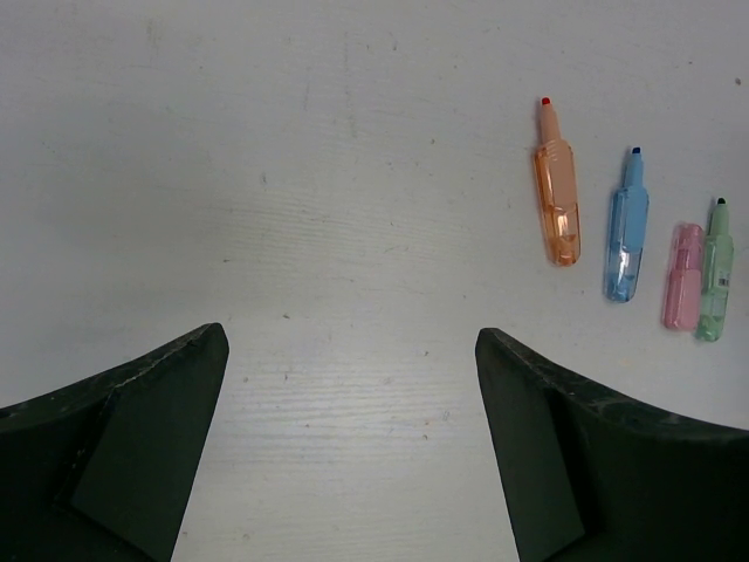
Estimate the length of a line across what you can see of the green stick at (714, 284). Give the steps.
Actual span ≈ 11.7 cm
Edge pixels: (709, 341), (724, 199)
Span in the image = √((724 - 709)² + (341 - 199)²) = 143 px
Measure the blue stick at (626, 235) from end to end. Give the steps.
Actual span ≈ 11.7 cm
Edge pixels: (619, 301), (636, 147)
Span in the image = √((636 - 619)² + (301 - 147)²) = 155 px
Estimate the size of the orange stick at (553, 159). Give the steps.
Actual span ≈ 11.8 cm
Edge pixels: (546, 97), (565, 265)
Span in the image = √((565 - 546)² + (265 - 97)²) = 169 px
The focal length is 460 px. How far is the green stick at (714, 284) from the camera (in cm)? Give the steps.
Distance from the camera = focal length · actual span / span in the image = 460 · 11.7 / 143 = 37.6 cm
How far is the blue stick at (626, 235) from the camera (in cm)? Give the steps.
Distance from the camera = focal length · actual span / span in the image = 460 · 11.7 / 155 = 34.7 cm
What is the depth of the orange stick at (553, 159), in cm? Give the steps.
Distance from the camera = focal length · actual span / span in the image = 460 · 11.8 / 169 = 32.1 cm
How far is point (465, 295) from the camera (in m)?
0.309
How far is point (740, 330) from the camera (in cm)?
39.1
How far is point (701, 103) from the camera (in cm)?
37.1
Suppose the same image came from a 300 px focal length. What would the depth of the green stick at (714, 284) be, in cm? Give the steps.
Distance from the camera = focal length · actual span / span in the image = 300 · 11.7 / 143 = 24.5 cm
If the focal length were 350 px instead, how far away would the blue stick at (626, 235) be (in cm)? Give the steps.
Distance from the camera = focal length · actual span / span in the image = 350 · 11.7 / 155 = 26.4 cm
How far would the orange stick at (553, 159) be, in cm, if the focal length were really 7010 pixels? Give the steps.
Distance from the camera = focal length · actual span / span in the image = 7010 · 11.8 / 169 = 489.5 cm
